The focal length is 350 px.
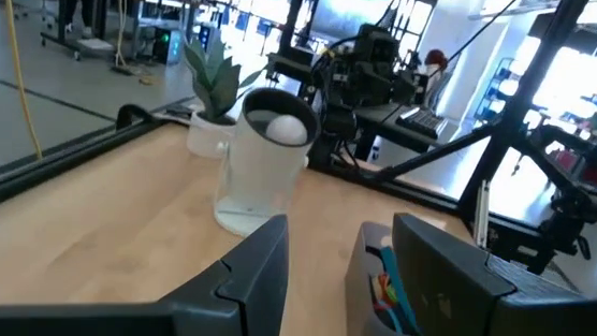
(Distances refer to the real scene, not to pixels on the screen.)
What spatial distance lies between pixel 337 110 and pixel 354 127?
0.179 feet

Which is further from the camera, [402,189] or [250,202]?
[402,189]

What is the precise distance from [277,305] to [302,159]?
378 millimetres

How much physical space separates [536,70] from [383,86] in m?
0.359

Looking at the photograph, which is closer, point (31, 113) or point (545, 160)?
point (545, 160)

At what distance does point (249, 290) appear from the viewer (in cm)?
6.3

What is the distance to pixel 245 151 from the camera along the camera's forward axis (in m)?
0.444

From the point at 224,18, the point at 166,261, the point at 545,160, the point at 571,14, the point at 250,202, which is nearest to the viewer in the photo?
the point at 166,261

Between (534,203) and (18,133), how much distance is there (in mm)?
4287

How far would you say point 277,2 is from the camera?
4.097m

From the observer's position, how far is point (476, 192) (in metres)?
0.784

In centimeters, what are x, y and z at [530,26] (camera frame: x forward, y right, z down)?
(419.7, 289.4, -176.5)

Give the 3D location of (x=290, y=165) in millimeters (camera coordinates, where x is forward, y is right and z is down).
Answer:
(452, -10, -3)

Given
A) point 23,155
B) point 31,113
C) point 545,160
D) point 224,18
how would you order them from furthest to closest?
point 224,18 > point 31,113 > point 23,155 > point 545,160

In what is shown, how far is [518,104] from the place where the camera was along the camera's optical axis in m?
0.710

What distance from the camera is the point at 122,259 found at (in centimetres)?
40.0

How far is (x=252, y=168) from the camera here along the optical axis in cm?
45.3

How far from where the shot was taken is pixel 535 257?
2.686ft

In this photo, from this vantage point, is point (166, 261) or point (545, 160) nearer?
point (166, 261)

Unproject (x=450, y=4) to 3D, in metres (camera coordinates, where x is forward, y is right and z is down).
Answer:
(4.534, 2.027, -2.179)

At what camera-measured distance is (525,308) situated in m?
0.051

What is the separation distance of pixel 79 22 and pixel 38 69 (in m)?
1.327

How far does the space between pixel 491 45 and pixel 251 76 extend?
4.673 m
